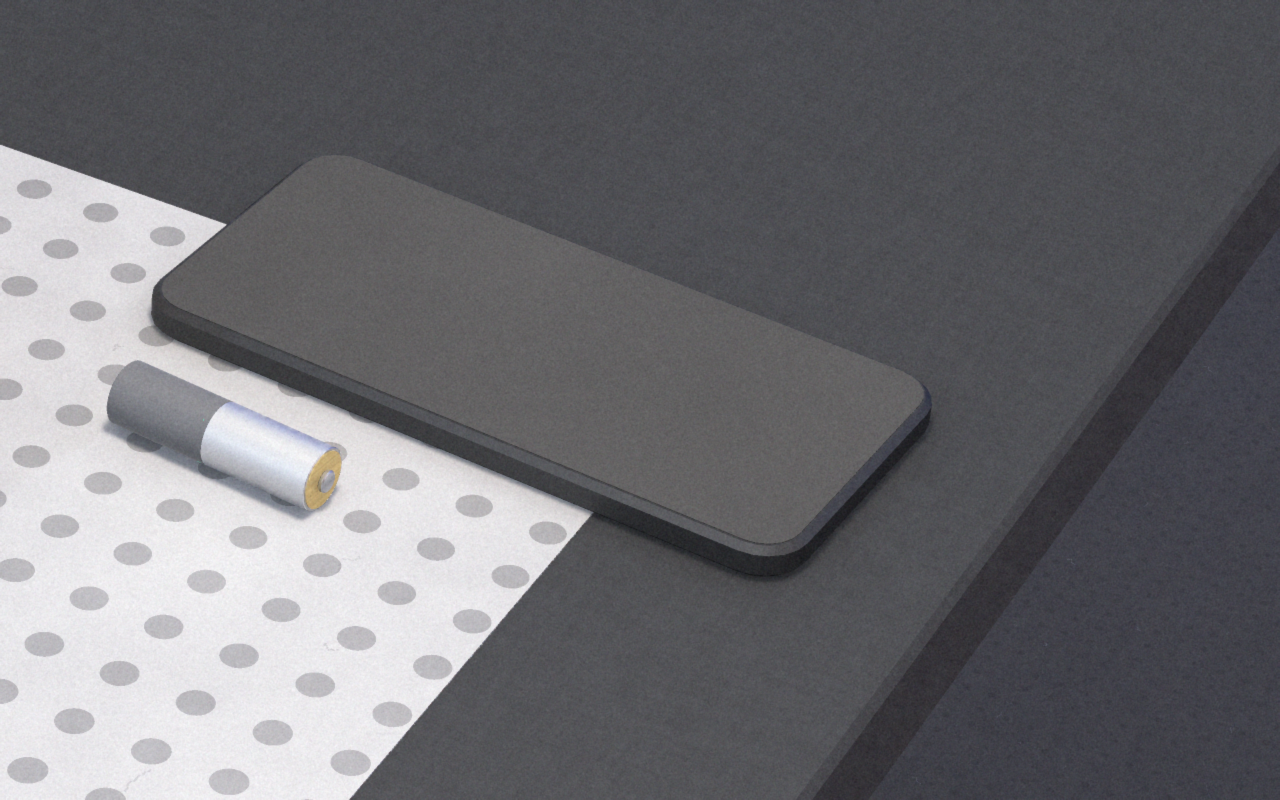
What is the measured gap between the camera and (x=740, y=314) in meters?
1.055

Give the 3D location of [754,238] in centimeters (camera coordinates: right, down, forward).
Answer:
(2.6, -3.6, 109.5)

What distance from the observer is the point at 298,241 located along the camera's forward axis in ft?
3.484

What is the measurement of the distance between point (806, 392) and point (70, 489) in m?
0.158

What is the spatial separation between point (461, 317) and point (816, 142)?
0.124 m

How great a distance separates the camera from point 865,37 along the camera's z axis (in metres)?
1.170

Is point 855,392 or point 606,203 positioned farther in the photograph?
point 606,203

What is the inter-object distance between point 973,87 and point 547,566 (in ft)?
0.727

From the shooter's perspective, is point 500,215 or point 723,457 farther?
point 500,215

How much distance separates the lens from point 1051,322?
3.538ft

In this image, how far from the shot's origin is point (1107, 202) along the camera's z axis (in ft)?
3.675

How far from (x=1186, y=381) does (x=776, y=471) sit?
1.645 m

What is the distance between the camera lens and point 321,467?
0.991 metres

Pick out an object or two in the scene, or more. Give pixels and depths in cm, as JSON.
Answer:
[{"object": "phone", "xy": [547, 362], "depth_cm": 103.3}]

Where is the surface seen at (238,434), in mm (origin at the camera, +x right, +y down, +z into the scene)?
(-82, 7, 995)

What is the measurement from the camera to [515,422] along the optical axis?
1015 mm

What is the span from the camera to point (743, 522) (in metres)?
0.994

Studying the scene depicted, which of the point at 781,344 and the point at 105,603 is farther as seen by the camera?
the point at 781,344
